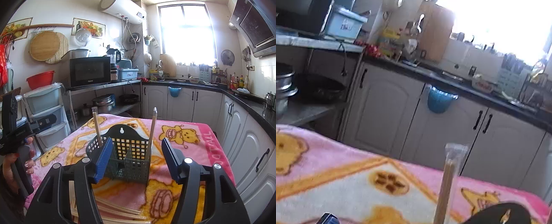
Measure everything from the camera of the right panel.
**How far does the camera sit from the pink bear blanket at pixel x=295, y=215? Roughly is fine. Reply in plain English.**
From where the picture was taken, the pink bear blanket at pixel x=295, y=215 is about 0.3 m away.

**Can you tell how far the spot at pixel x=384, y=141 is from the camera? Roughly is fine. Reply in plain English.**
The estimated depth of the spot at pixel x=384, y=141 from the camera is 1.7 m.

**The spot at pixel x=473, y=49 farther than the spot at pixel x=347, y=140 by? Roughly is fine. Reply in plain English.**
The depth of the spot at pixel x=473, y=49 exceeds that of the spot at pixel x=347, y=140 by 0.3 m.

